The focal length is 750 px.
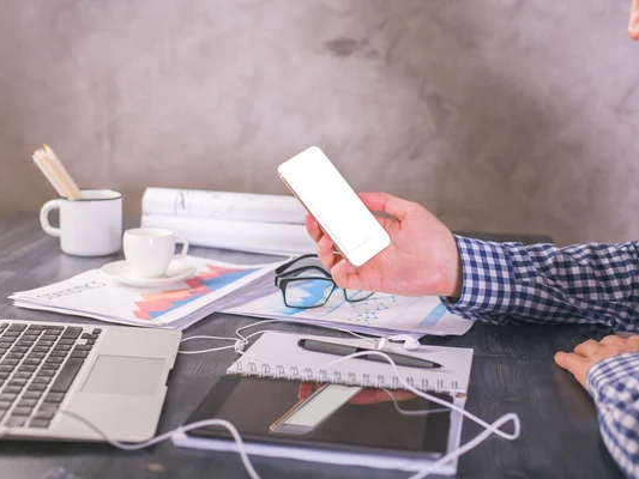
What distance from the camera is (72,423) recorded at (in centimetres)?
58

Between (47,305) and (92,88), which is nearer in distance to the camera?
(47,305)

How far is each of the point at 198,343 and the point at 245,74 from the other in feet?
2.89

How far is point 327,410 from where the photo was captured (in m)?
0.62

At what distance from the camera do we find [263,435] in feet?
1.88

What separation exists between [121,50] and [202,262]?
0.63m

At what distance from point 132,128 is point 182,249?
1.65 feet

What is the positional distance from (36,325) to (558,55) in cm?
115

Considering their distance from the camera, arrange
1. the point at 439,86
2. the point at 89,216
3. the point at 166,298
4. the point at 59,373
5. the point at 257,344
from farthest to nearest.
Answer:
the point at 439,86 > the point at 89,216 > the point at 166,298 > the point at 257,344 > the point at 59,373

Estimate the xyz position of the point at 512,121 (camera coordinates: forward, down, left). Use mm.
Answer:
(1533, -241, -394)

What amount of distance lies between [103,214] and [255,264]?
0.25m

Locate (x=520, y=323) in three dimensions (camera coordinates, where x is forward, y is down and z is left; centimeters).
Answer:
(95, 11, -26)

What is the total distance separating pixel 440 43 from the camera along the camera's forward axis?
1511mm

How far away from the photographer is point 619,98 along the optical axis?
4.90ft

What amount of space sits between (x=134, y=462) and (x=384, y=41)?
1157 millimetres

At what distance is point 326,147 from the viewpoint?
1.58m

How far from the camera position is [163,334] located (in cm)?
79

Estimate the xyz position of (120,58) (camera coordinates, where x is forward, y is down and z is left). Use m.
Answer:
(1.59, -0.38, 0.42)

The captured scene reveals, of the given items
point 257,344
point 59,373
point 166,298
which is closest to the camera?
point 59,373

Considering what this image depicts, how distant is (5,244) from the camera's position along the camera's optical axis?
4.09 feet

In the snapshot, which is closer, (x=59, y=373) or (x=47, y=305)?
(x=59, y=373)

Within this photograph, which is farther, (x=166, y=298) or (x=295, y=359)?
(x=166, y=298)

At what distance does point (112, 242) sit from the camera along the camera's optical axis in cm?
122
